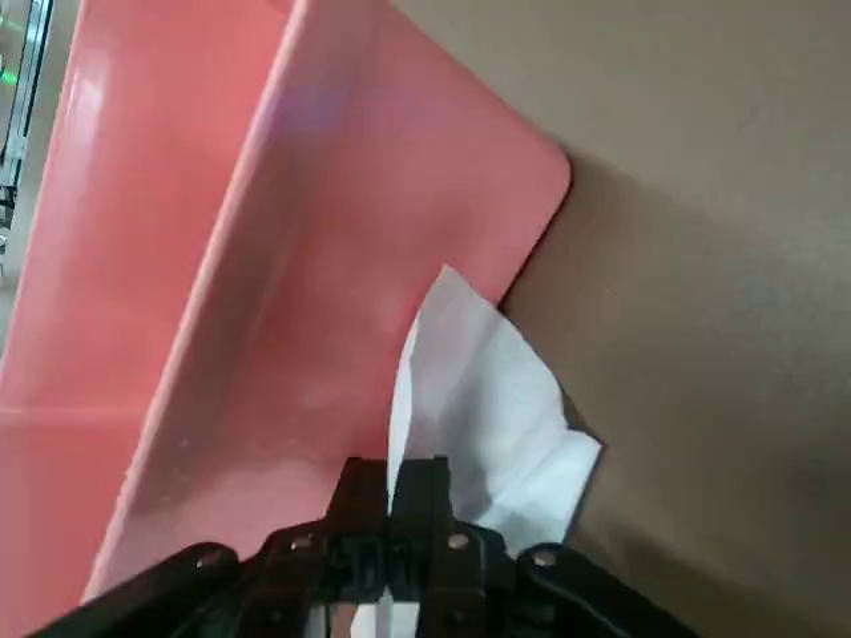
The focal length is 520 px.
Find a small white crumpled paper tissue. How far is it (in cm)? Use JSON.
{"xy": [486, 419], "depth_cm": 16.5}
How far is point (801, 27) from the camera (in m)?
0.121
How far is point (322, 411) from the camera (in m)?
0.148
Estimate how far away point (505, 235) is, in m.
0.153
